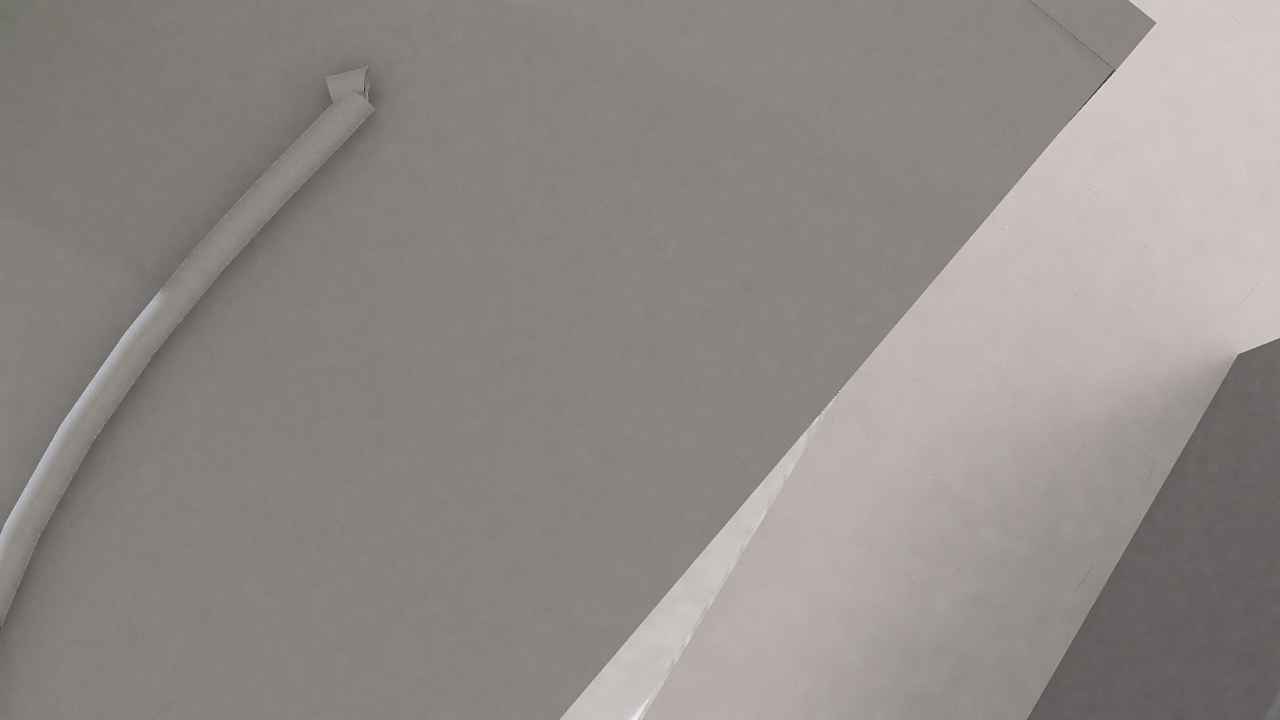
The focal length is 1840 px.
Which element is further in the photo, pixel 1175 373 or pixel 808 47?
pixel 1175 373

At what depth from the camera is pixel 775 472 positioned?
2.808ft

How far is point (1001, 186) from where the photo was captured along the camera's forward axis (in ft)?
1.203

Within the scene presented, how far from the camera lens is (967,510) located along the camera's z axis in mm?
1453

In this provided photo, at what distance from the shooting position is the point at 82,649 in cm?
35.7

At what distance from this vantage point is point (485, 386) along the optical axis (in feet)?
1.189

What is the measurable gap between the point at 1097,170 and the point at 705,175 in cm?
118.0

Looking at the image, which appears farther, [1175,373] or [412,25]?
[1175,373]

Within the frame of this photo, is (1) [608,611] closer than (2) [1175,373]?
Yes

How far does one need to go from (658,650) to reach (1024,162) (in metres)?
0.514

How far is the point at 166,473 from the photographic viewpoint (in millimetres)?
361

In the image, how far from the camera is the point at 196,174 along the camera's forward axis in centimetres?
36.8

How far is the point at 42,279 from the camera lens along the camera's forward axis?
1.199 ft

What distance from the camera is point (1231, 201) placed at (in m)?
1.482

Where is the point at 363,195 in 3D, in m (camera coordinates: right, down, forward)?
(-0.055, -0.033, 0.367)

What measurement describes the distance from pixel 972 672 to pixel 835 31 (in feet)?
3.717

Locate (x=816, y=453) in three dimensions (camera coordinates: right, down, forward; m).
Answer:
(0.140, 0.074, 1.459)

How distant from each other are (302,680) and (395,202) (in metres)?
0.095

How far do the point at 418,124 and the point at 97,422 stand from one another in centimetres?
8.6

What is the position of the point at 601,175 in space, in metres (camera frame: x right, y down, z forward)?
(-0.008, -0.037, 0.367)

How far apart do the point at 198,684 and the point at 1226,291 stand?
1.253 metres
